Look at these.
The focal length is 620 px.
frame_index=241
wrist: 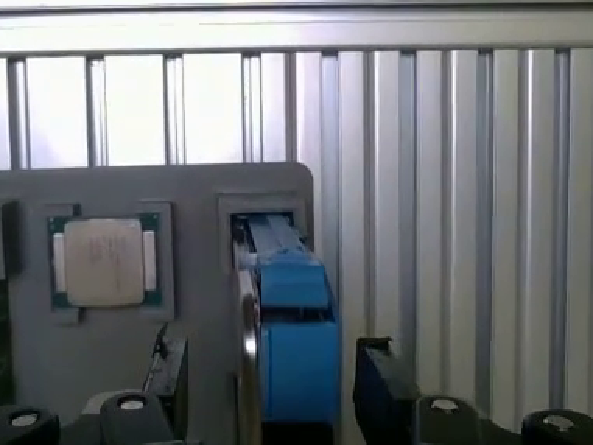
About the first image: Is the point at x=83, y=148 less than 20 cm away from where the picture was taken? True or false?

False

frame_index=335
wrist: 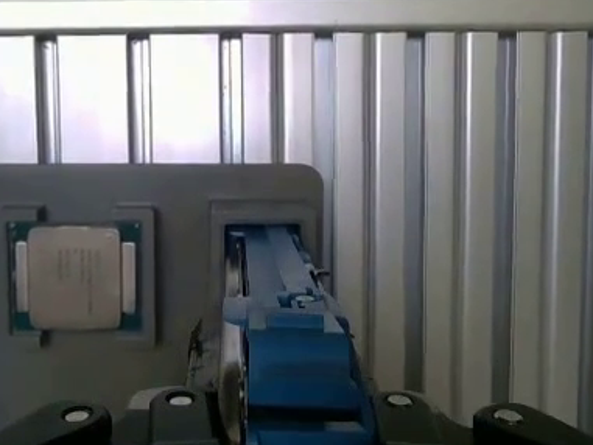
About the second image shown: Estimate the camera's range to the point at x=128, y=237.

The camera is 25.2 cm from the point at x=128, y=237.

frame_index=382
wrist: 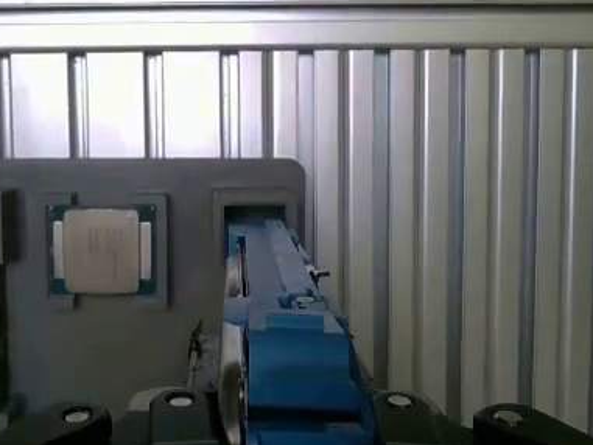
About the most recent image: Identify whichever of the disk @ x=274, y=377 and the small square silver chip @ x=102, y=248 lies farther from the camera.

Looks like the small square silver chip.

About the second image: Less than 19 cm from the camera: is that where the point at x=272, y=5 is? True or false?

False

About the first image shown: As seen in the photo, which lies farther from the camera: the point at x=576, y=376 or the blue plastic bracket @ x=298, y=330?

The point at x=576, y=376 is farther.

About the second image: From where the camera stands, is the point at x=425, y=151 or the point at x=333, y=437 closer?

The point at x=333, y=437 is nearer.

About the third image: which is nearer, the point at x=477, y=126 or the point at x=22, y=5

Going with the point at x=22, y=5.

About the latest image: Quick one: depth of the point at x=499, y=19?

I'd estimate 34.1 cm.

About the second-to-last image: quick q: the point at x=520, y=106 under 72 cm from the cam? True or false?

True

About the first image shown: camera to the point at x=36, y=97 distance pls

It's about 29.7 cm away.

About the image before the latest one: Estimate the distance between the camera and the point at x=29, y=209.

Approximately 24.6 cm.

